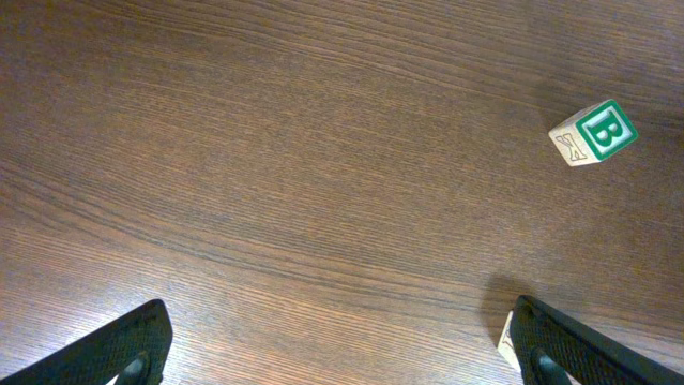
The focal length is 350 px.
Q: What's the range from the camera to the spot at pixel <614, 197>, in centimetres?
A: Around 24.5 cm.
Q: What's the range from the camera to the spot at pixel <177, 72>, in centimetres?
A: Around 26.6 cm.
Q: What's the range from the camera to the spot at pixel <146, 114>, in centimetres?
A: Around 26.6 cm.
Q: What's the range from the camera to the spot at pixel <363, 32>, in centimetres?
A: Around 25.9 cm.
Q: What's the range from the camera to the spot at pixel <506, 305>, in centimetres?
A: Around 24.7 cm.
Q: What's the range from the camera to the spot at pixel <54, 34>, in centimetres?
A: Around 27.2 cm.
